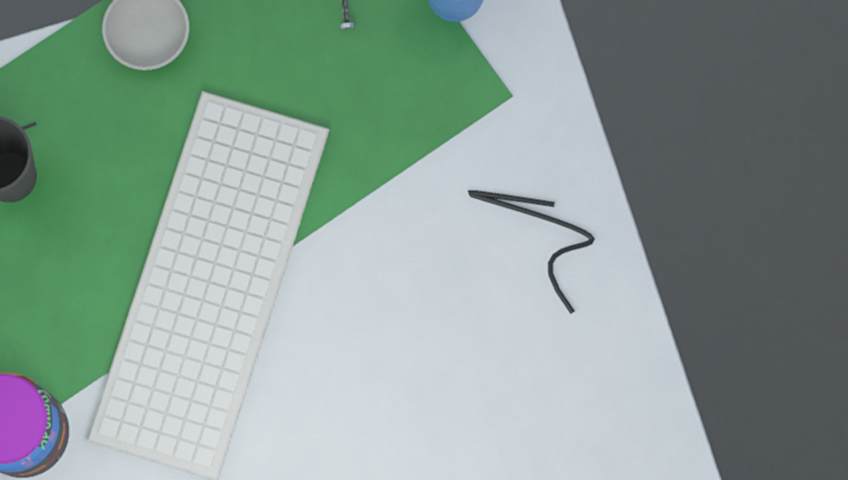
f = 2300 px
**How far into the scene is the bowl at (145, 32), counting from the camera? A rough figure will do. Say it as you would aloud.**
Two hundred twenty-seven centimetres

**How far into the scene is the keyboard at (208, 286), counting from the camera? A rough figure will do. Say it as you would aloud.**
Two hundred twenty-two centimetres

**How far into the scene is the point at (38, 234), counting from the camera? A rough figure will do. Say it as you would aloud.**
Two hundred twenty-four centimetres

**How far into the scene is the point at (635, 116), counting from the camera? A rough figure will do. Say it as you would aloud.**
Three hundred fifteen centimetres

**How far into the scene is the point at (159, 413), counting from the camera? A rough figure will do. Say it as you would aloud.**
Two hundred nineteen centimetres

